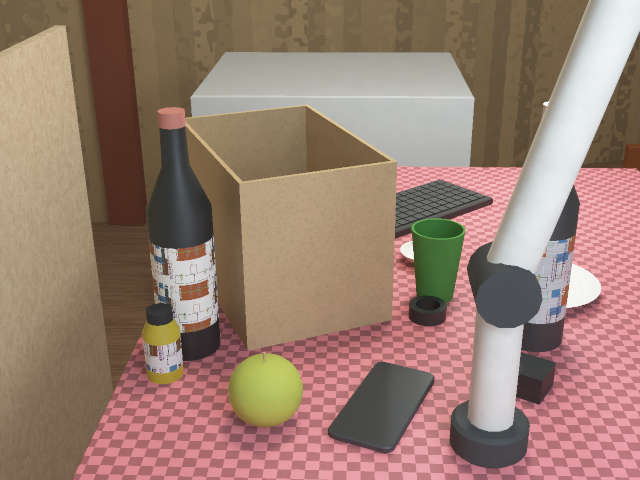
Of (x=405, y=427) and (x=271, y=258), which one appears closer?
(x=405, y=427)

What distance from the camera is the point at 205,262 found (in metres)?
0.953

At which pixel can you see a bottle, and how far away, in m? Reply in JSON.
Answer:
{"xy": [183, 242], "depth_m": 0.928}

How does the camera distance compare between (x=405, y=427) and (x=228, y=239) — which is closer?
(x=405, y=427)

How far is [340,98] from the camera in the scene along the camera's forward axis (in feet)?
6.893

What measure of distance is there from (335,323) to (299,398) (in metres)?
0.204

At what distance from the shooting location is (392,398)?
0.902 metres

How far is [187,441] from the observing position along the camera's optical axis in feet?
2.784

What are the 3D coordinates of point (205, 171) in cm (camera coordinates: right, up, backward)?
(-15.0, 9.0, -107.1)

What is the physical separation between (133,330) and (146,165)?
0.993 metres

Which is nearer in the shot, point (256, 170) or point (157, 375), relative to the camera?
point (157, 375)

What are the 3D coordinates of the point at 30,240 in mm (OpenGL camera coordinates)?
(-506, -1, -1423)

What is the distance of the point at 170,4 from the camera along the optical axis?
3142 mm

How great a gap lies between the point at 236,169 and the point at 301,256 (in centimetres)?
29.5

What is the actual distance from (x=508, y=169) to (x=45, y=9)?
2.086 metres

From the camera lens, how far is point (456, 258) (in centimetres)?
109.3

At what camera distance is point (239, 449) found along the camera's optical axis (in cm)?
83.6

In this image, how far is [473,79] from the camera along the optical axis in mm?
3664
